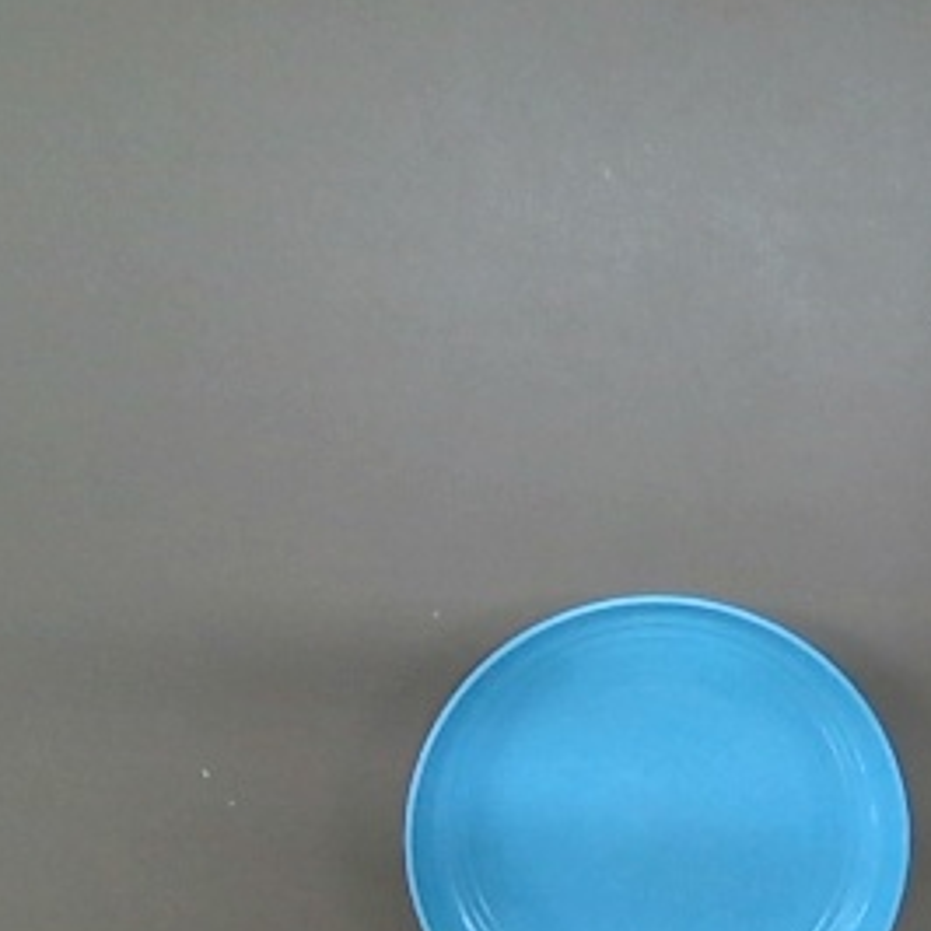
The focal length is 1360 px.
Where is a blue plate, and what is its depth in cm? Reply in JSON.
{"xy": [656, 841], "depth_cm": 55.1}
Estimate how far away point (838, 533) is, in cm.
54.0
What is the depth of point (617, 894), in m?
0.554
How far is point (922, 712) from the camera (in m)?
0.550
